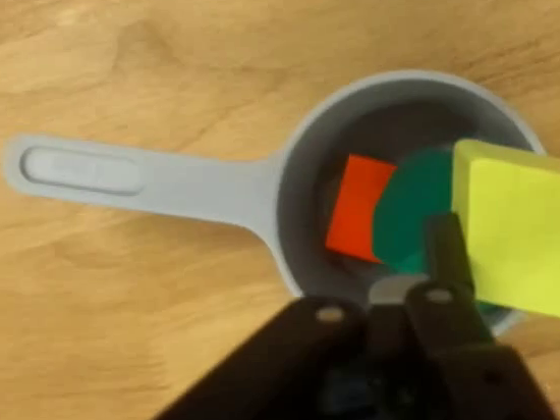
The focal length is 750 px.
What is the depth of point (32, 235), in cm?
28.9
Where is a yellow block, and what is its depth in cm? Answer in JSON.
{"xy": [541, 229], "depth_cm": 14.6}
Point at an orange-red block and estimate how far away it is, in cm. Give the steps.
Position in the image: (359, 206)
Edge pixels: (351, 256), (370, 158)
Size in the image = sqrt((370 - 351)^2 + (256 - 158)^2) = 100 px
True size: about 3.3 cm
Depth = focal length * true size / size in the image = 750 * 3.3 / 100 = 24.8 cm
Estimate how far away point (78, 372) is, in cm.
29.0
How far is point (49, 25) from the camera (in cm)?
28.5
